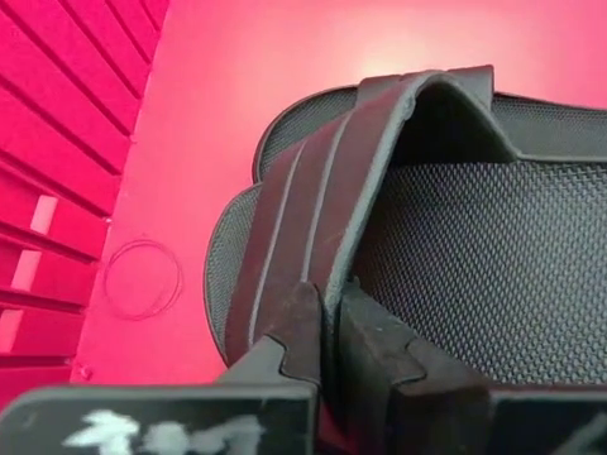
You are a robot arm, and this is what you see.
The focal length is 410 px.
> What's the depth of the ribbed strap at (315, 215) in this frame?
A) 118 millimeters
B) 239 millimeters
A
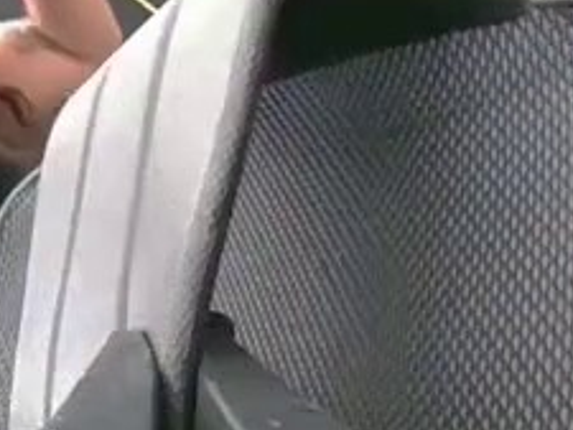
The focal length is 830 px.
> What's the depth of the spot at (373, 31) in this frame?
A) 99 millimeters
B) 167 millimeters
B
